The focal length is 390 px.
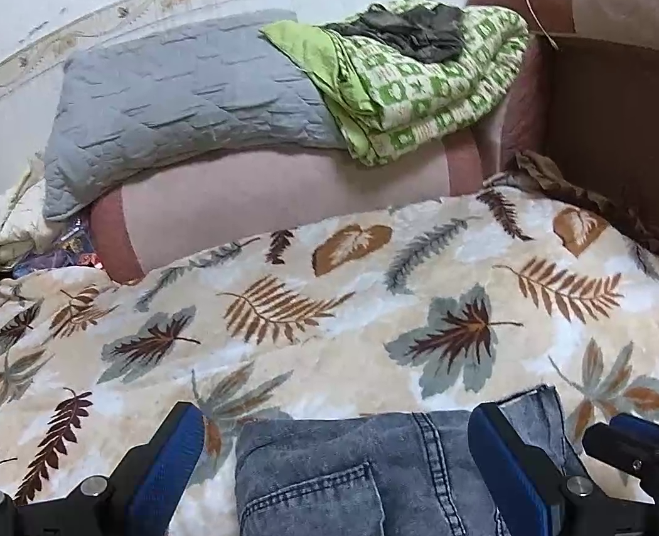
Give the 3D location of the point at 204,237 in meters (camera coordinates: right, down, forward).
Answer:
(-0.229, -0.059, 0.684)

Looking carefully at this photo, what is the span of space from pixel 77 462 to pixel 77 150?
540mm

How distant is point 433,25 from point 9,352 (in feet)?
3.145

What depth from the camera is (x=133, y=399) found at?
0.378m

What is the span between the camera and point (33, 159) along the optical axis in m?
0.674

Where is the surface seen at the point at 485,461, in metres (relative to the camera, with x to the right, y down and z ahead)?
(0.044, 0.053, 0.091)

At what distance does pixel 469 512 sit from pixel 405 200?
600 mm

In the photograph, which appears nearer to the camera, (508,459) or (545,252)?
(508,459)

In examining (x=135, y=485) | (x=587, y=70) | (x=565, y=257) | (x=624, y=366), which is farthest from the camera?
(x=587, y=70)

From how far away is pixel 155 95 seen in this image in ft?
1.990

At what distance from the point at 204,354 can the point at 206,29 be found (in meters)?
0.674

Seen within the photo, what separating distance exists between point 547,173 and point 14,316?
41.62 inches

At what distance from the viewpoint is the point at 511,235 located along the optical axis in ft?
1.839

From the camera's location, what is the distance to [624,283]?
16.21 inches

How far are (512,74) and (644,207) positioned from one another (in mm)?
367

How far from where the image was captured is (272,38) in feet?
2.155

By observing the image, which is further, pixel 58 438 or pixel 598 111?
pixel 598 111

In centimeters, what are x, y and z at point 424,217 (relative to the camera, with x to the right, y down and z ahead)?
(16.8, -9.1, 66.7)

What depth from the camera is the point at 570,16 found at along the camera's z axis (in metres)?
0.507

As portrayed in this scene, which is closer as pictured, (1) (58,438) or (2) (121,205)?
(1) (58,438)

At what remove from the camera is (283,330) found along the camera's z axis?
1.485 ft

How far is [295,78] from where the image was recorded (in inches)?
24.44

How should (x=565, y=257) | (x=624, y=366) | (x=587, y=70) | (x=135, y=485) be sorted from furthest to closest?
(x=587, y=70) → (x=565, y=257) → (x=624, y=366) → (x=135, y=485)
